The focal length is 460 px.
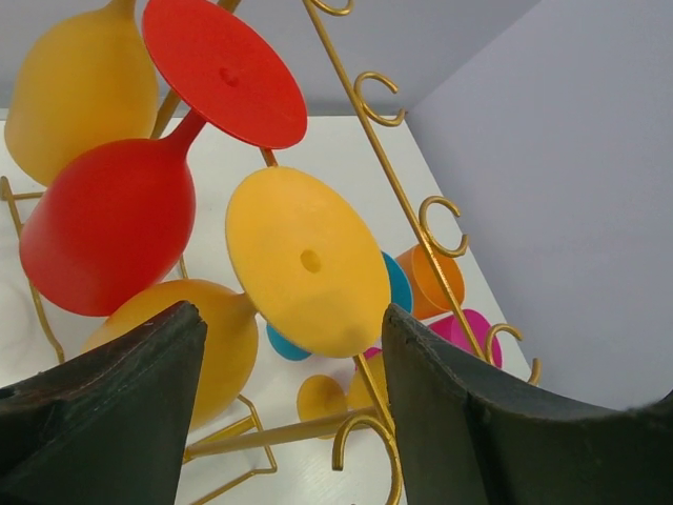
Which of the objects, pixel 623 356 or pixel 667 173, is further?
pixel 623 356

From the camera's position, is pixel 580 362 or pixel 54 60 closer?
pixel 54 60

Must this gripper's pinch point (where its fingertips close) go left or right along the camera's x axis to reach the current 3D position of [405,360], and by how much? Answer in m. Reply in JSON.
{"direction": "right", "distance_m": 0.032}

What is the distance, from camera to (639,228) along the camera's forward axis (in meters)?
0.74

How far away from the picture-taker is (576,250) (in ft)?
2.64

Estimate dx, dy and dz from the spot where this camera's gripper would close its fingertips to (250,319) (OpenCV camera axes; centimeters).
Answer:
(-2.5, 1.3, 6.3)

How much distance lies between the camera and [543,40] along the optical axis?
30.83 inches

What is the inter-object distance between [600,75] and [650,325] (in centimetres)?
40.1

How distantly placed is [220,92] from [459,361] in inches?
5.06

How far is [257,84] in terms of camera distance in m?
0.19

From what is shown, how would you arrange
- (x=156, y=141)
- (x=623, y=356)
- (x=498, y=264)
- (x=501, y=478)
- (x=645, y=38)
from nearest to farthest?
1. (x=501, y=478)
2. (x=156, y=141)
3. (x=645, y=38)
4. (x=623, y=356)
5. (x=498, y=264)

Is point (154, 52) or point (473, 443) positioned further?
point (154, 52)

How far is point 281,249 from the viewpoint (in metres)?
0.16

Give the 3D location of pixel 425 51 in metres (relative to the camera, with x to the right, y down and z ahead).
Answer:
(0.145, -0.332, 0.766)

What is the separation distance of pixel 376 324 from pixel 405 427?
0.195 feet

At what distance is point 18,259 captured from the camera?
406mm

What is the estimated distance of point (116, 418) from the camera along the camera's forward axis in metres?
0.08

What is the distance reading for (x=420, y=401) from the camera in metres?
0.10

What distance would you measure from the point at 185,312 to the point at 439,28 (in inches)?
28.39

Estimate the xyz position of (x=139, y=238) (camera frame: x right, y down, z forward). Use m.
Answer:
(-0.098, -0.007, 0.219)

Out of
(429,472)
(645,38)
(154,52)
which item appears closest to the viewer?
(429,472)

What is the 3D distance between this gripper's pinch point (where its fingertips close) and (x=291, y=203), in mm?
44

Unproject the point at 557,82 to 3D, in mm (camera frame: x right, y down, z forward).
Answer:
(364, -281, 780)

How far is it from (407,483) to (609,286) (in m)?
0.80

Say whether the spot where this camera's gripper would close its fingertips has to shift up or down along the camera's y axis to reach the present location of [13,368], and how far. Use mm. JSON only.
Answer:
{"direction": "down", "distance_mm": 82}

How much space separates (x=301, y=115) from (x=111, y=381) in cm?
14.4

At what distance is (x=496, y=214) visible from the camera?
890 millimetres
